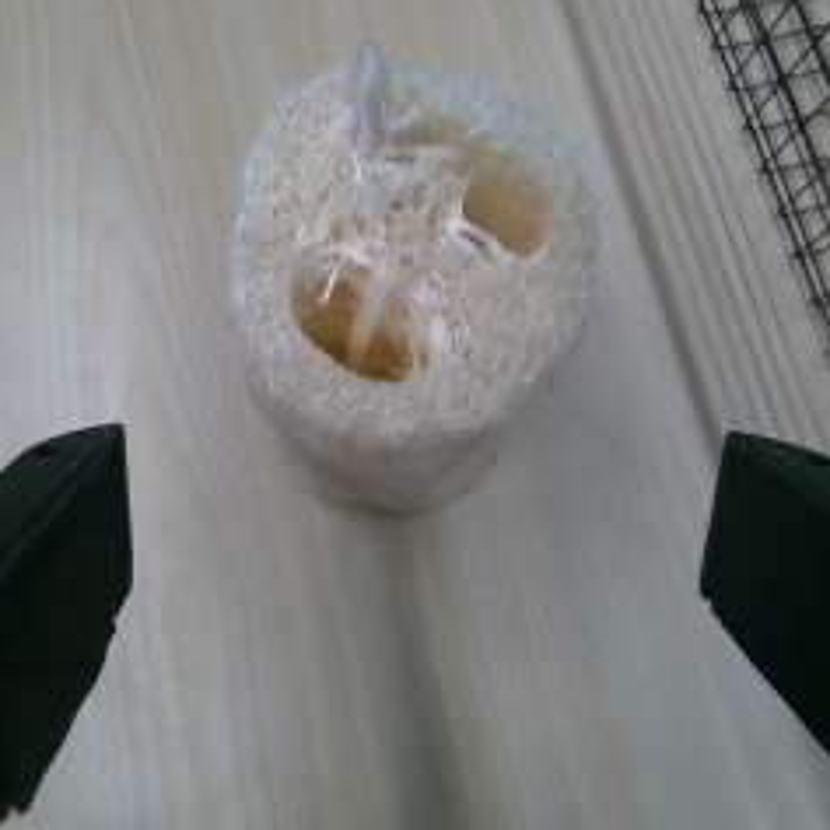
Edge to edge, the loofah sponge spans 57 mm.
